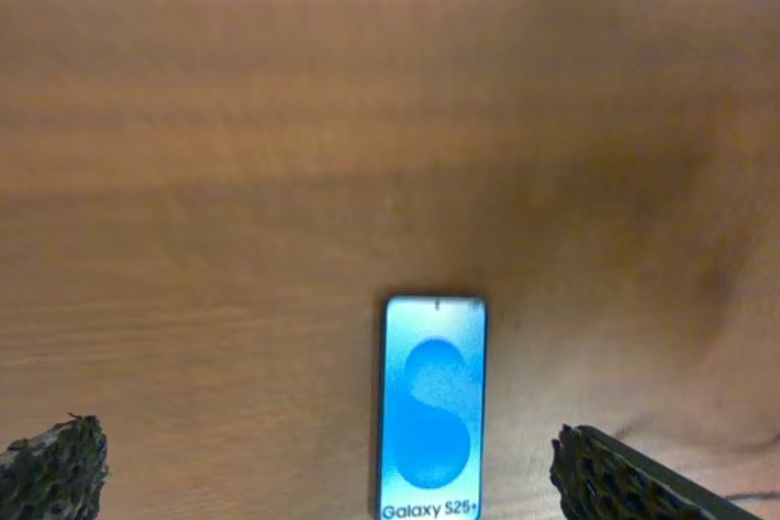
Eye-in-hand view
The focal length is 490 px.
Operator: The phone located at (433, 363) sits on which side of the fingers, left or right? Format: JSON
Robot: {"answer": "right"}
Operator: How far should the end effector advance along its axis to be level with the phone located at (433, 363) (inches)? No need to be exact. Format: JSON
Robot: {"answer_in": 8}
